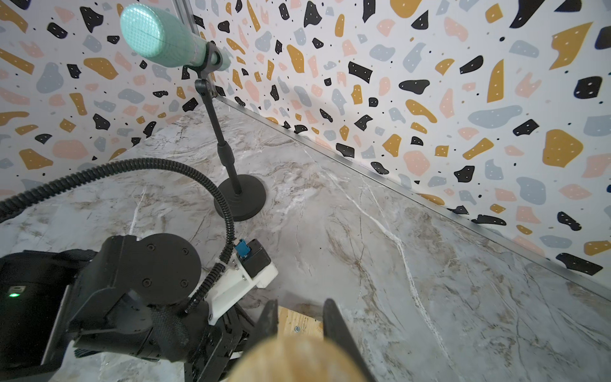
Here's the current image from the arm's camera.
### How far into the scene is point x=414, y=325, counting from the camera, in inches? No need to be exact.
14 inches

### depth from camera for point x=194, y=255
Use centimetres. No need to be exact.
19 centimetres

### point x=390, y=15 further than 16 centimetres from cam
yes

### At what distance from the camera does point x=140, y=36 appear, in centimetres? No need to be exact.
18 centimetres

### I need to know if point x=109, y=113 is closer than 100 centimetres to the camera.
yes

